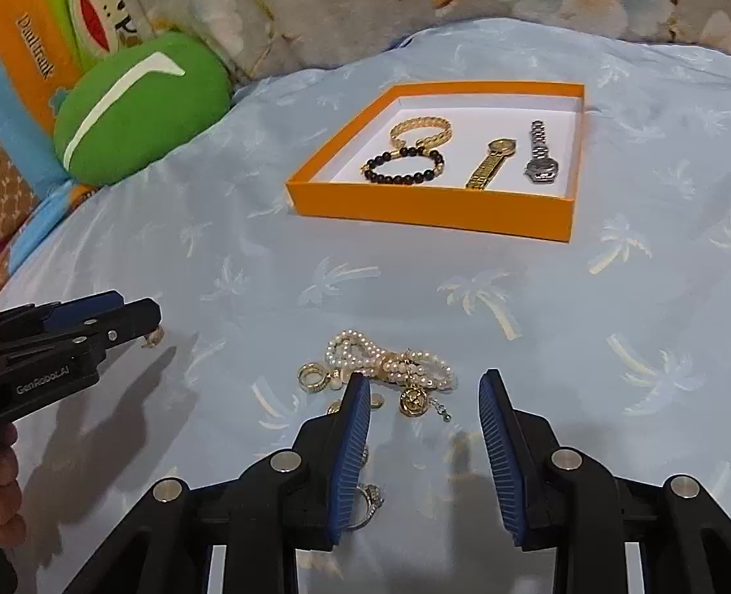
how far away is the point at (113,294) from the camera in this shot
0.23 m

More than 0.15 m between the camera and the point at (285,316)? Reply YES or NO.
YES

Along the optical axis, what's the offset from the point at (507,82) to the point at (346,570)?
-0.21 m

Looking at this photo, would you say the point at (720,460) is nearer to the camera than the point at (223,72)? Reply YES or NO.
YES

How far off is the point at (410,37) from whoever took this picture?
0.48 m

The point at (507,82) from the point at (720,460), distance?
0.37 m

